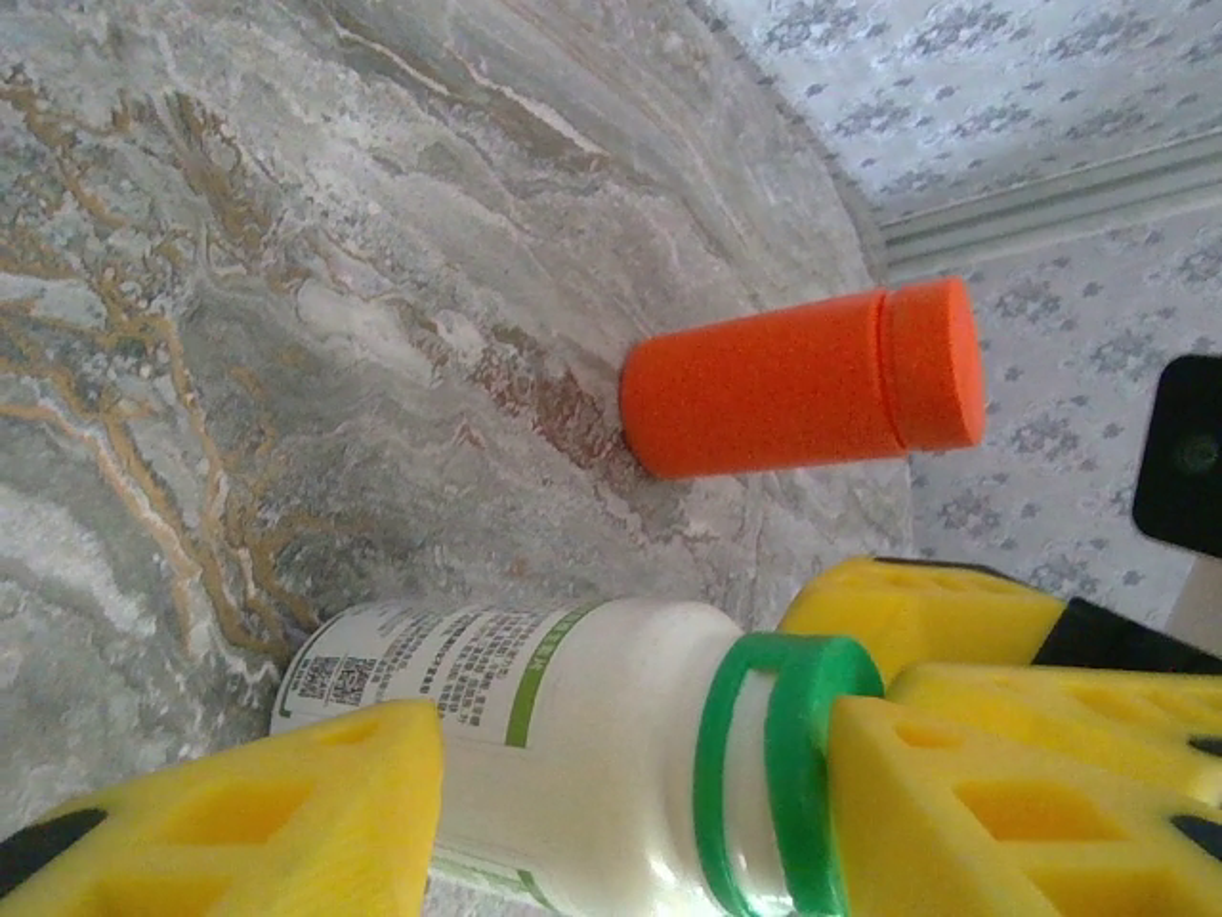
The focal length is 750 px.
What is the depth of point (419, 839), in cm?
8.6
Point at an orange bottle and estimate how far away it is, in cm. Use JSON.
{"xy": [871, 373], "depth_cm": 21.2}
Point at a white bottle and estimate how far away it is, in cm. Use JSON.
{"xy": [583, 801], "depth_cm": 10.5}
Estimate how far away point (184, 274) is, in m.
0.141
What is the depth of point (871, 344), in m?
0.212
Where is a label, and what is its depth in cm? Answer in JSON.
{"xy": [478, 660], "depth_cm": 12.5}
